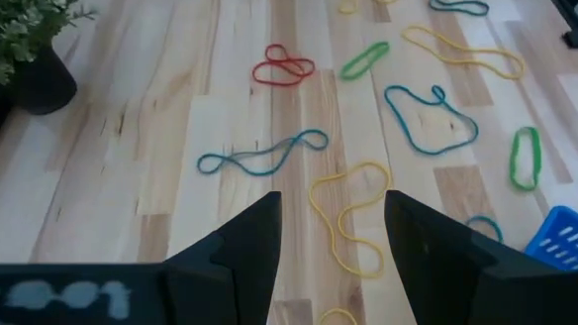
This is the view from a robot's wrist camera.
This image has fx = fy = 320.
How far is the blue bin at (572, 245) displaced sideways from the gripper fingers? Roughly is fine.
Right 8 inches.
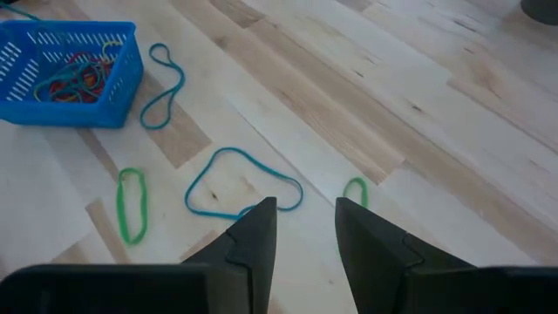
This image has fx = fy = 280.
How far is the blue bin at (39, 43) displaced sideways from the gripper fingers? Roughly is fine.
Left 11 inches.
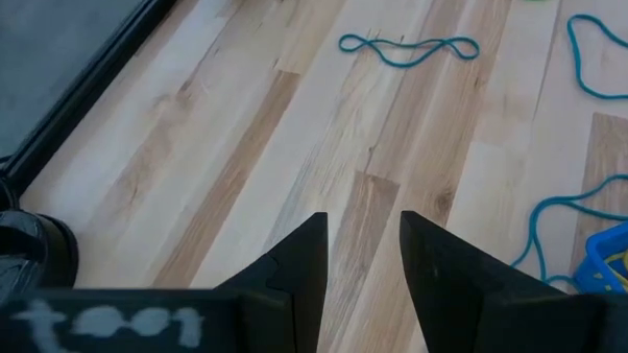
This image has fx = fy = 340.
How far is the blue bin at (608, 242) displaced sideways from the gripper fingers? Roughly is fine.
Right 6 inches.
